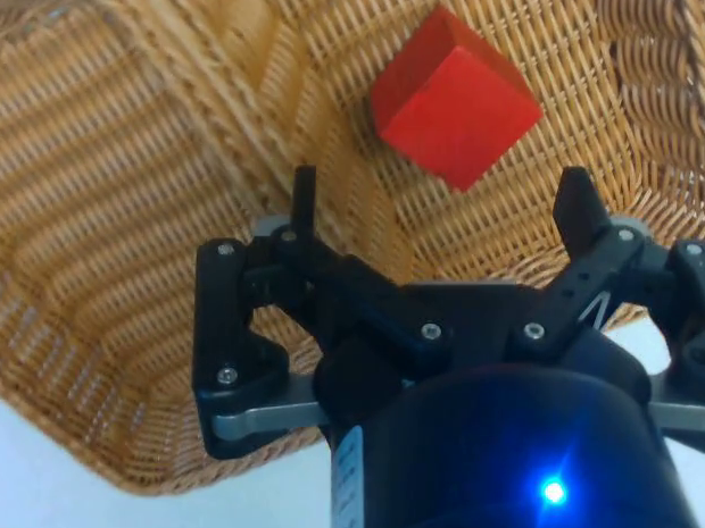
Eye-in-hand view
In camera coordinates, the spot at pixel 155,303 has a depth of 40.6 centimetres.
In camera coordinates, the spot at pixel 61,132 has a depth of 33.9 centimetres.
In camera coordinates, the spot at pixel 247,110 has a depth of 28.2 centimetres.
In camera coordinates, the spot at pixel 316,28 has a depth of 31.4 centimetres.
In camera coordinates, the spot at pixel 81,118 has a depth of 33.6 centimetres.
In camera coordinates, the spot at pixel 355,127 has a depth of 34.5 centimetres.
